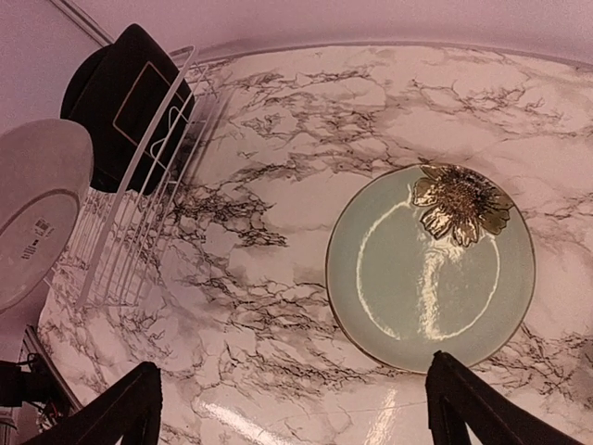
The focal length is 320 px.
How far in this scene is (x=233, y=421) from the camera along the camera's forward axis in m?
0.303

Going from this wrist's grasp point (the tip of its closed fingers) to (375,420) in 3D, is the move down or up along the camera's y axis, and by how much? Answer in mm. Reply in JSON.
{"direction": "down", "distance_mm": 133}

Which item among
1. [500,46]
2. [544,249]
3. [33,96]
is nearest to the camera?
[544,249]

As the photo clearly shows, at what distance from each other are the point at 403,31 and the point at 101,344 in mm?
678

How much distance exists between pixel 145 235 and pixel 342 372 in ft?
1.178

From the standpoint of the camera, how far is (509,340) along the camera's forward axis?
0.731 ft

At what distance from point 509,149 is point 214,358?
40.4 cm

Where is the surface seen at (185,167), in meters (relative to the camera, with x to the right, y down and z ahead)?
(-0.153, -0.078, 0.456)

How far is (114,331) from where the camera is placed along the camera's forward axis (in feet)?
1.418

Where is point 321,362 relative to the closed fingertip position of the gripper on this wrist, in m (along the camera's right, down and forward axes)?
(0.031, 0.088, 0.198)

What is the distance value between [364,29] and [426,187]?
287 mm

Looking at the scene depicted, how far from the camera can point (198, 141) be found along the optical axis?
19.63 inches

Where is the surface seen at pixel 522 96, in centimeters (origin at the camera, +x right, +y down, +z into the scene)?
(27.8, -14.6, 29.0)

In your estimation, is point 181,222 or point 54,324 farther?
point 54,324

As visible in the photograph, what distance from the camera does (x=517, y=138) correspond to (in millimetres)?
279

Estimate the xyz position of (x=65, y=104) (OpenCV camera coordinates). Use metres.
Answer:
(-0.270, -0.140, 0.305)

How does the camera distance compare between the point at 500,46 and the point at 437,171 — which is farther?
the point at 500,46

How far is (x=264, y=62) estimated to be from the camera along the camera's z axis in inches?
20.05

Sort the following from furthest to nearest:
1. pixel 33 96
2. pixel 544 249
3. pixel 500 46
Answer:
pixel 33 96 > pixel 500 46 > pixel 544 249

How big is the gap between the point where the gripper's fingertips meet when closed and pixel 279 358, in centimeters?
23.6

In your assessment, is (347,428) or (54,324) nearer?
(347,428)

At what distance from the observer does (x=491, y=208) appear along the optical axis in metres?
0.259

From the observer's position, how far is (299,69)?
0.461m

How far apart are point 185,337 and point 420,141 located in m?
0.366

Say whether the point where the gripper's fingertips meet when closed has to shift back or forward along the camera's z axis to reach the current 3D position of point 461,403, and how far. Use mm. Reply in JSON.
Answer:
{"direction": "back", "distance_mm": 24}

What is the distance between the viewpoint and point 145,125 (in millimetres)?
382

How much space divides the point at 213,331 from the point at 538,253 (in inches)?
14.18
